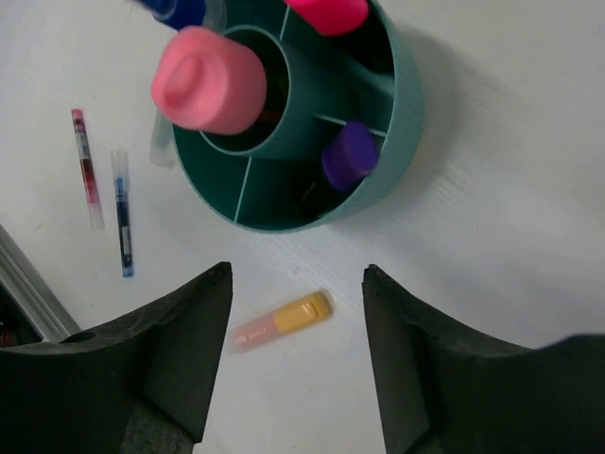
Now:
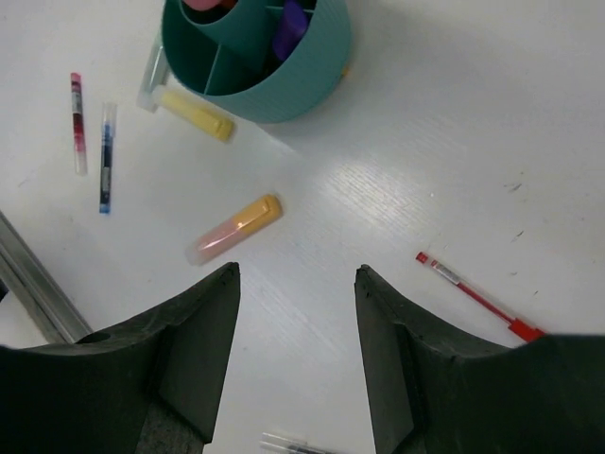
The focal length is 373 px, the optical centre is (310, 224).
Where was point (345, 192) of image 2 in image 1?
hidden
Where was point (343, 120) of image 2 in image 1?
[406, 215]
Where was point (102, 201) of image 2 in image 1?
[124, 265]
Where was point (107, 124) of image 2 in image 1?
[119, 177]
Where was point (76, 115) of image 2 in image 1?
[84, 161]
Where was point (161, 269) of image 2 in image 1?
hidden
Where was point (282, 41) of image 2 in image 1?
[338, 174]
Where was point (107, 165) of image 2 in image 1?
[125, 223]
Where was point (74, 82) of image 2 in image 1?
[76, 121]
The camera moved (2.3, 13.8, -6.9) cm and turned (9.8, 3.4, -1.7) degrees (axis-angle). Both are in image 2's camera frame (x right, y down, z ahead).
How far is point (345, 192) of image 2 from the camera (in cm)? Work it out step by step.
Match in image 1: hidden, so can't triangulate
Depth ≈ 33.8 cm
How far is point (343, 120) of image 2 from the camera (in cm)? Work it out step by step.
Match in image 1: (406, 215)
Lens distortion: small
Corrected for the turn = (406, 215) rotated by (-9.8, -3.4, 1.7) degrees = (383, 281)
Disparity in y = 281 - 120 = 161 px
Pixels from centre = 281 - 224 = 57 px
Depth = (focal length * move down - pixels from centre * move ahead) / disparity = (373 * 13.8 - 57 * (-6.9)) / 161 = (5147.4 - (-393.3)) / 161 = 5540.7 / 161 = 34.4 cm
